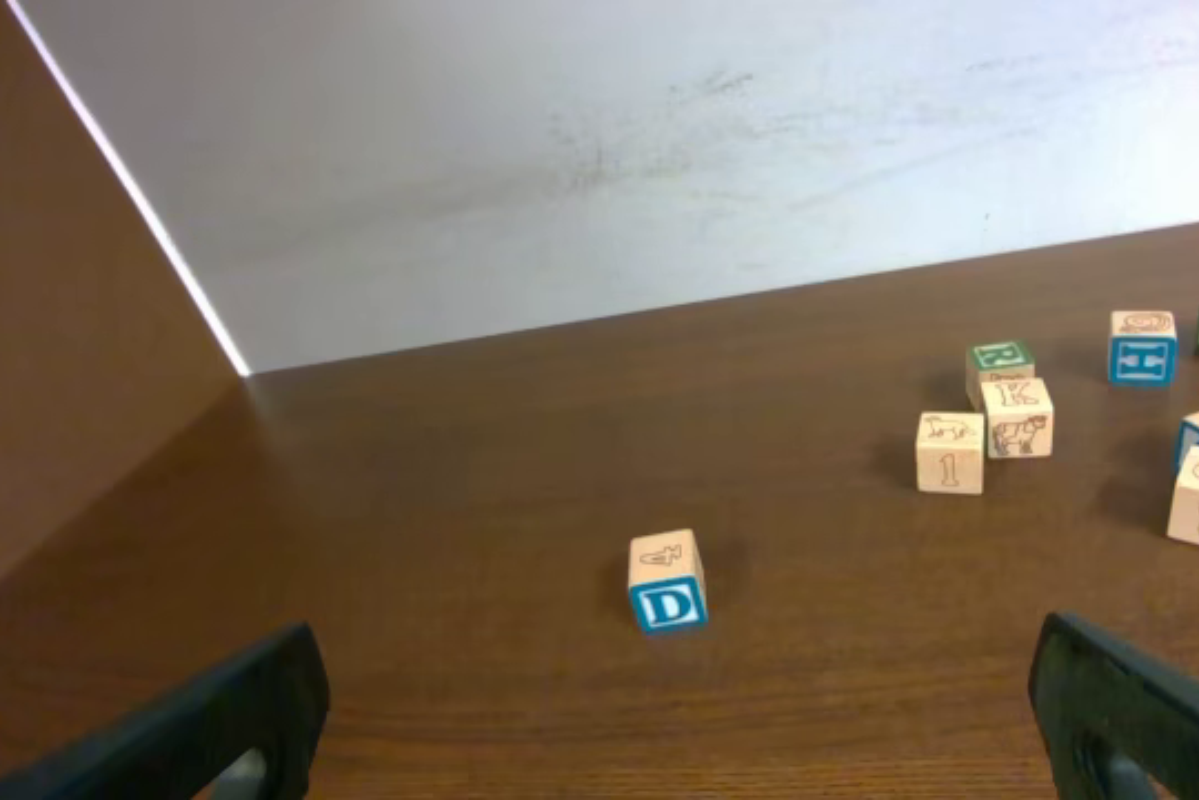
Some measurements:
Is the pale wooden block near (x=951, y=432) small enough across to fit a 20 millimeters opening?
nope
